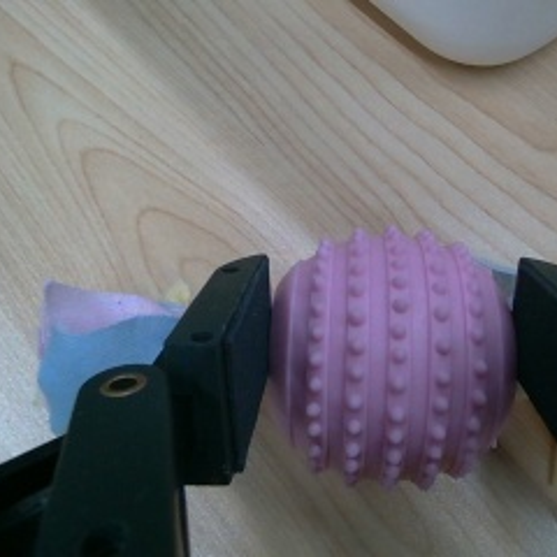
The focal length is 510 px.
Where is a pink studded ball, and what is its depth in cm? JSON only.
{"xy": [393, 353], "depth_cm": 8.7}
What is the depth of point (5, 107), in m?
0.164
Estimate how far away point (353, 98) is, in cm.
17.7
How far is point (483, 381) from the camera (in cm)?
9.1
